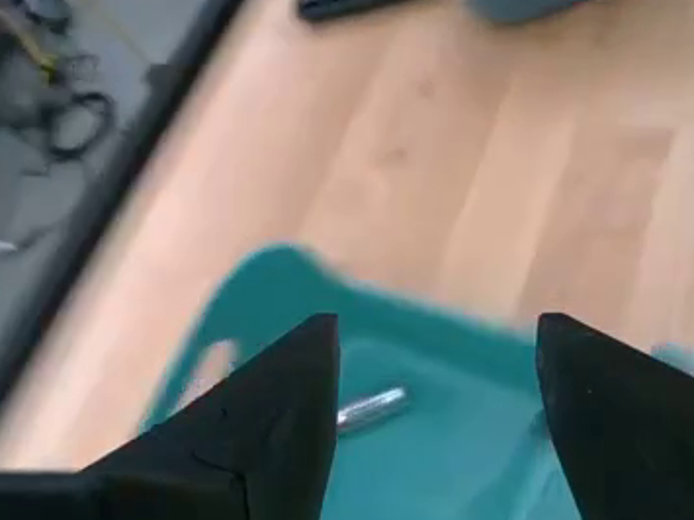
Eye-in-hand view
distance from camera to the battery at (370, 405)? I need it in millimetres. Maybe 297 millimetres.
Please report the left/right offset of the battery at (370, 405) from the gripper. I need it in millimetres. Just about 20 millimetres to the left.
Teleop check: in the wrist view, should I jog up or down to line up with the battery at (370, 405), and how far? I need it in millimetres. It's 121 millimetres down.
